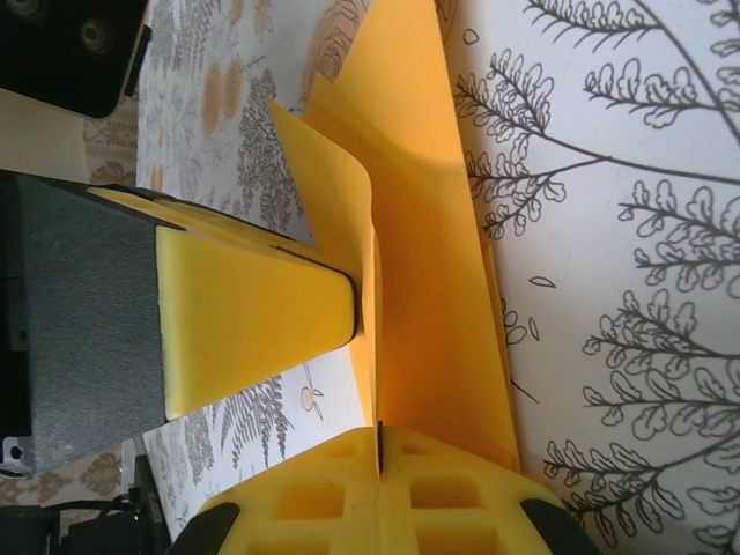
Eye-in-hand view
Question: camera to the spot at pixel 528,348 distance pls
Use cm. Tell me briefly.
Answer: 7.7 centimeters.

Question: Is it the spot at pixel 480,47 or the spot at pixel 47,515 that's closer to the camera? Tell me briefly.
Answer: It looks like the spot at pixel 480,47 is nearer.

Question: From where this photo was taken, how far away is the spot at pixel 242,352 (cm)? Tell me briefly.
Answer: About 8.5 centimeters.

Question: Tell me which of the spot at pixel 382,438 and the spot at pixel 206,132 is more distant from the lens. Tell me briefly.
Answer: It's the spot at pixel 206,132.

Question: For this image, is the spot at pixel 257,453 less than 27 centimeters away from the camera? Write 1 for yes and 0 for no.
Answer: 1

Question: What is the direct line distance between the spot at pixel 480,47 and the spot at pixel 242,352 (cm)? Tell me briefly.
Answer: Around 7.4 centimeters.

